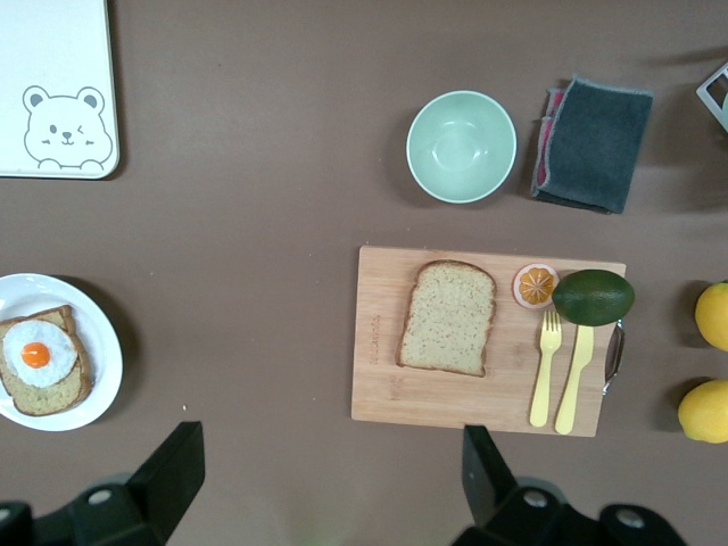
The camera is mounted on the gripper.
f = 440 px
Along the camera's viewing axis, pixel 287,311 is 23 inches out.
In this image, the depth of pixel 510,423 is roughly 23 inches.
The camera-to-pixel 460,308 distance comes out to 22 inches.
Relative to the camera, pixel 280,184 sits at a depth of 22 inches.
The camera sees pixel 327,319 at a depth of 23 inches.
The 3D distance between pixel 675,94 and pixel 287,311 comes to 21 inches.
